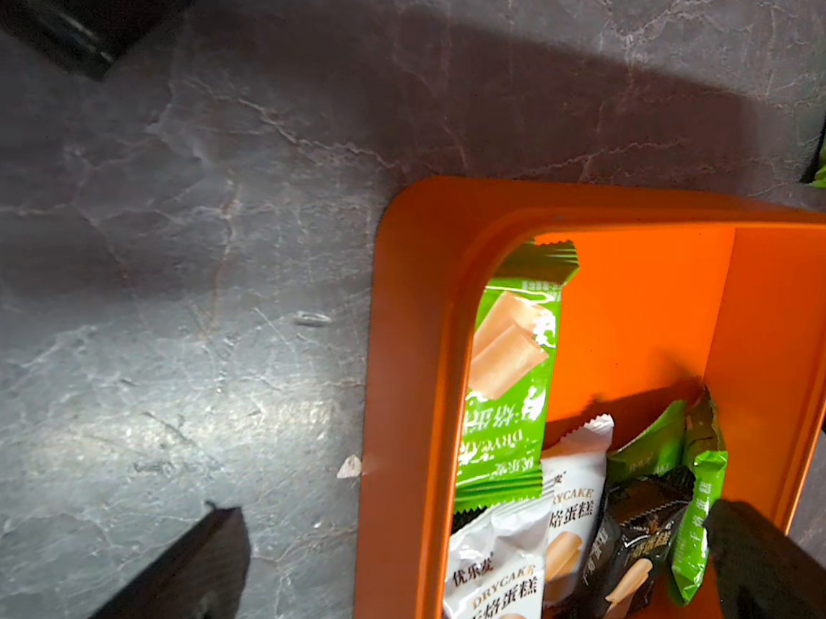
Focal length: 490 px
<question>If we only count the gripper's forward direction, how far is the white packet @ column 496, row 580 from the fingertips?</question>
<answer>About 1.6 in, forward only.</answer>
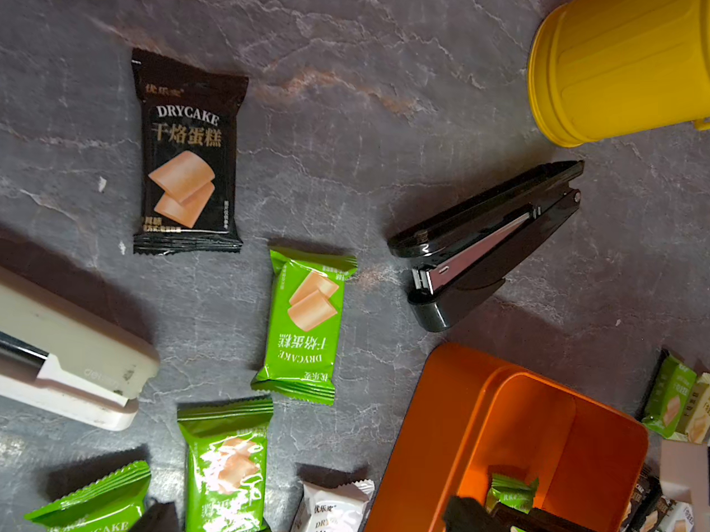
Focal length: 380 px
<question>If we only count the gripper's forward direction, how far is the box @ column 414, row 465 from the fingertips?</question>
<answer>About 4.6 in, forward only.</answer>
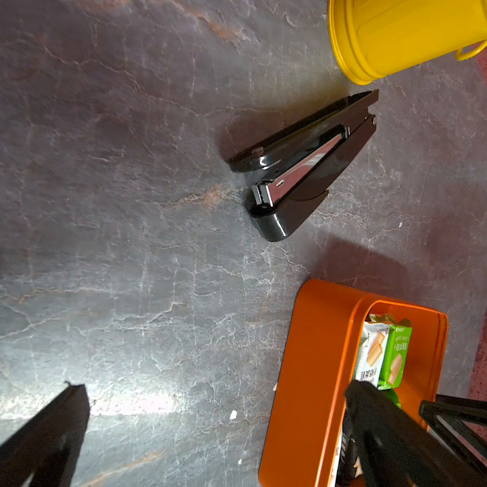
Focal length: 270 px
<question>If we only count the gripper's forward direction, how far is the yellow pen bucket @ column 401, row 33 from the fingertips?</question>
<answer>About 7.2 in, forward only.</answer>
